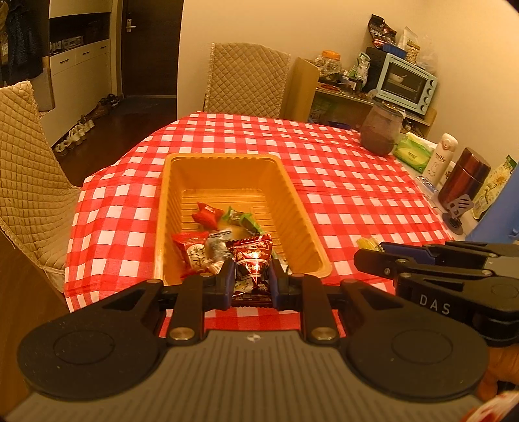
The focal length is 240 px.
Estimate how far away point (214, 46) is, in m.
1.055
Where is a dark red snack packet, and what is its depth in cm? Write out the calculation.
Location: (208, 216)
Endpoints: (203, 226), (210, 206)
Size in the image = sqrt((210 - 203)**2 + (226 - 206)**2) = 21 px
True size ~ 3.4 cm
Depth = focal length * true size / size in the image = 240 * 3.4 / 21 = 38.9 cm
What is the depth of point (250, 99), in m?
1.274
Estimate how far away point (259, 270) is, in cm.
14.6
